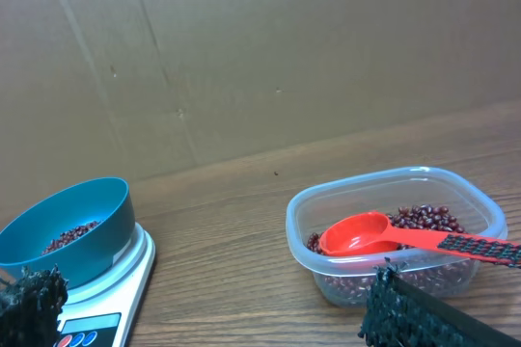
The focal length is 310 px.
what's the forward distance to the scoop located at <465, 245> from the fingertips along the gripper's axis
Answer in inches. 3.6
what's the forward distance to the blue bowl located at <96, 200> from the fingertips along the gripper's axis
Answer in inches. 12.6
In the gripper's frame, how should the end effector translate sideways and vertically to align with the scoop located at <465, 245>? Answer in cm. right 15.8 and down 5.4
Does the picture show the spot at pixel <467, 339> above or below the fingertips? below
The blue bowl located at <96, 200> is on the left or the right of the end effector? left
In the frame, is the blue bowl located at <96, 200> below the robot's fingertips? no
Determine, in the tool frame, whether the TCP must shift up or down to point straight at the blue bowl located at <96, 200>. down
